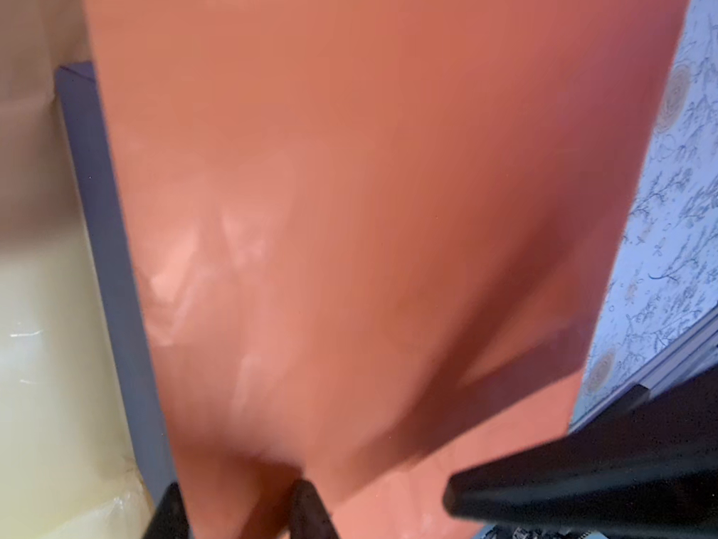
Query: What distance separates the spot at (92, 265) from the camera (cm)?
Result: Close to 11.9 centimetres.
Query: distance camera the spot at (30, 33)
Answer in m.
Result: Its depth is about 0.089 metres.
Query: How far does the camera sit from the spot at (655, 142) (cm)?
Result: About 34.1 centimetres from the camera.
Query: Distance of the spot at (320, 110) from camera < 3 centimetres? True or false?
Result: false
